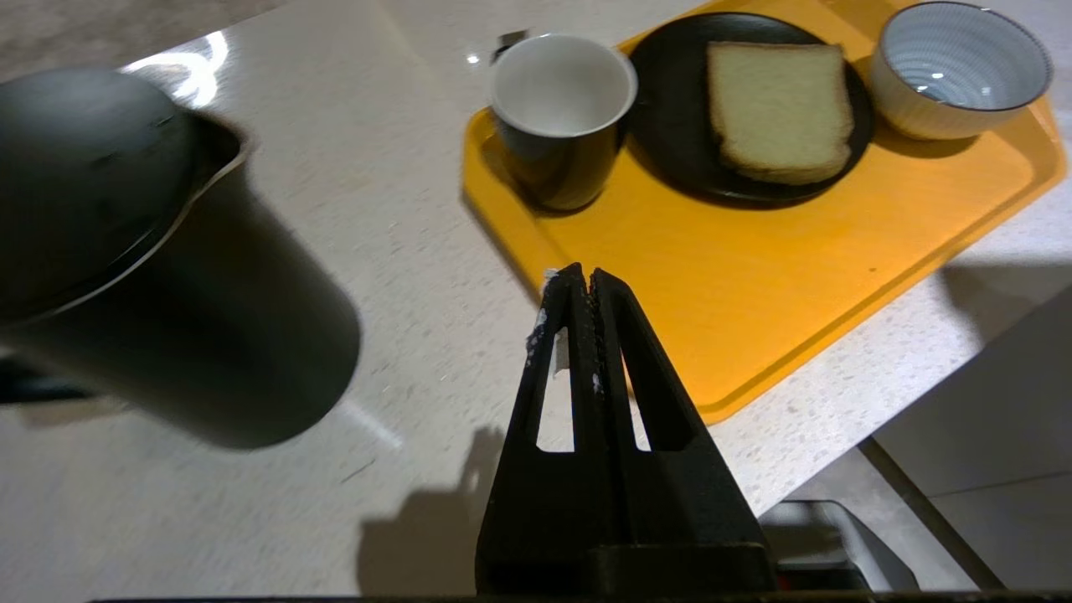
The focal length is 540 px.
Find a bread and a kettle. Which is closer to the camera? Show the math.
Bread: at (780, 107), depth ≈ 42.3 cm
Kettle: at (172, 304), depth ≈ 20.5 cm
Comparison: 20.5 < 42.3
Answer: kettle
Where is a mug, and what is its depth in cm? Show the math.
Position in the image: (564, 78)
Edge pixels: (527, 200), (579, 36)
Apparent size = sqrt((579 - 527)^2 + (200 - 36)^2) = 172 px
Physical size ≈ 11.2 cm
Distance = focal length * physical size / apparent size = 540 * 11.2 / 172 = 35.2 cm
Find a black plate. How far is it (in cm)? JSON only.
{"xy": [675, 136], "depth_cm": 43.2}
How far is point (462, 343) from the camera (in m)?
0.37
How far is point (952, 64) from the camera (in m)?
0.43
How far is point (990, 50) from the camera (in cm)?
41.7
